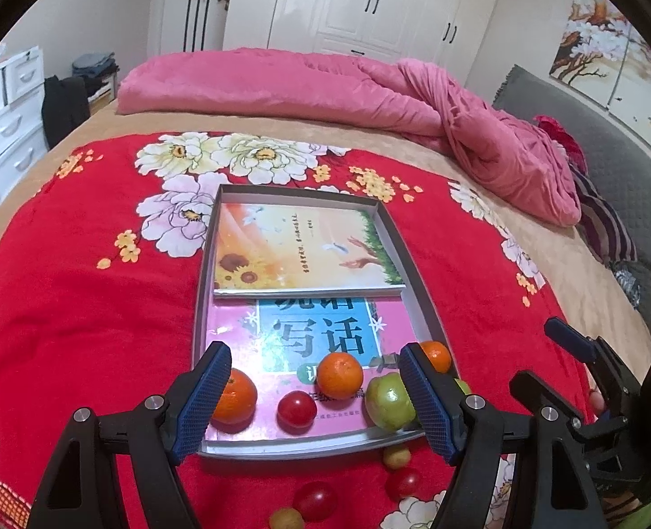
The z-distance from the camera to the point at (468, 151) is 621 mm.
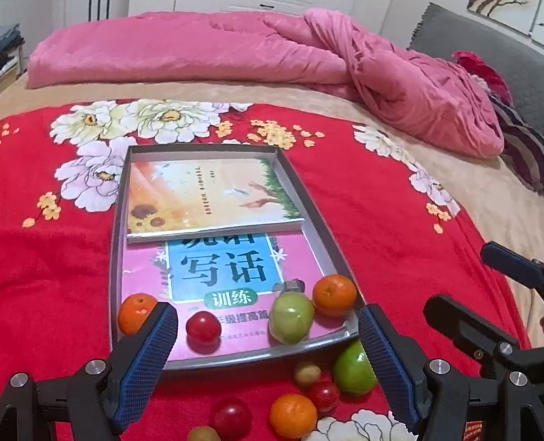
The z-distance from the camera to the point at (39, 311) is 205 mm.
